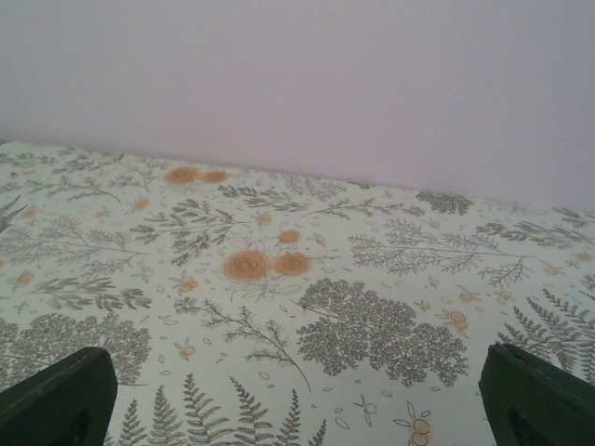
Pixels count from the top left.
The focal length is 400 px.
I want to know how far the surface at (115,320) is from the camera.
0.306 m
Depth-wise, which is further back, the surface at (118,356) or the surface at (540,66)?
the surface at (540,66)
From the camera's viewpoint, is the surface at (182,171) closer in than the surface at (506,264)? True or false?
false
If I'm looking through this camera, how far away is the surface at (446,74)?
0.375 m
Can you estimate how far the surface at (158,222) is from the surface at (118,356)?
0.156 m
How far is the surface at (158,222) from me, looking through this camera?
0.403 m
